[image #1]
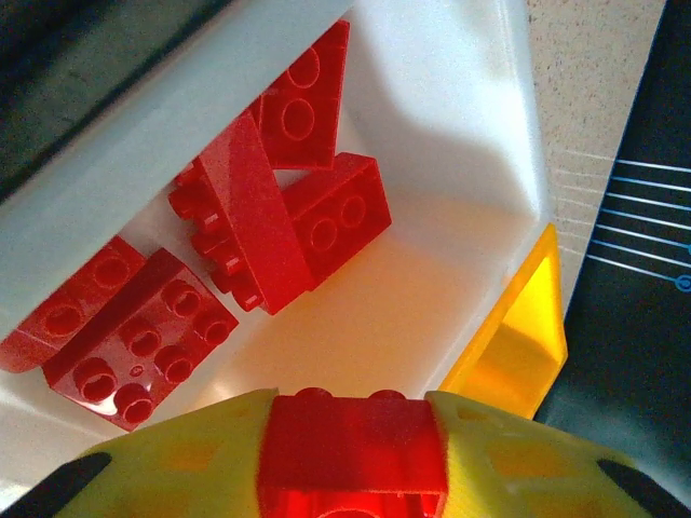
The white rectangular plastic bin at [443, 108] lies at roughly 137 mm from the camera.
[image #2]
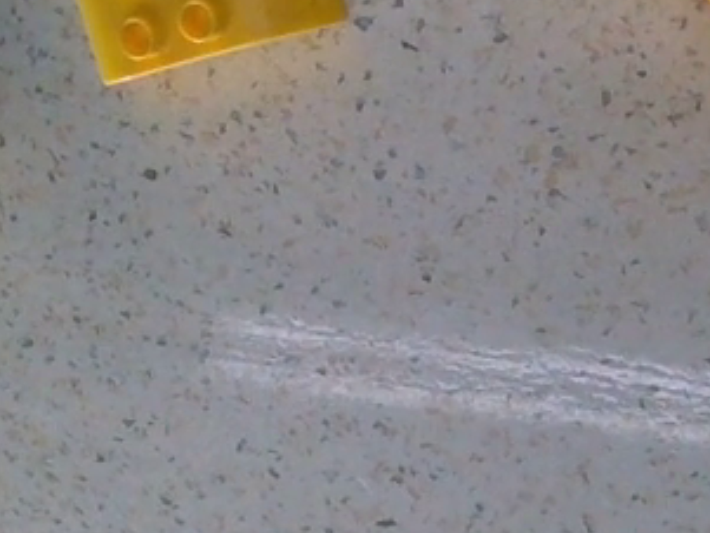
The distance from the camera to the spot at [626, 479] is 219 mm.
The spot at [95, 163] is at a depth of 248 mm.
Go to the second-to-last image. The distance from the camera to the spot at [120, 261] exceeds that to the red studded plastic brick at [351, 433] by 34 mm.
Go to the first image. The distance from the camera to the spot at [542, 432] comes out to 70 mm.
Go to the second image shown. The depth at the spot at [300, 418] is 249 mm.
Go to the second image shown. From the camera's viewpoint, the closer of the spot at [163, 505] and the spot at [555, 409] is the spot at [555, 409].
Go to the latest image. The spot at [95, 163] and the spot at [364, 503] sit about 114 mm from each other.
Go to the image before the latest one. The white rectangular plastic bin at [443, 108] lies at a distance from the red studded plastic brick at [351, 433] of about 106 mm.
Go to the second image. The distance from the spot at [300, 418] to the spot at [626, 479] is 86 mm.
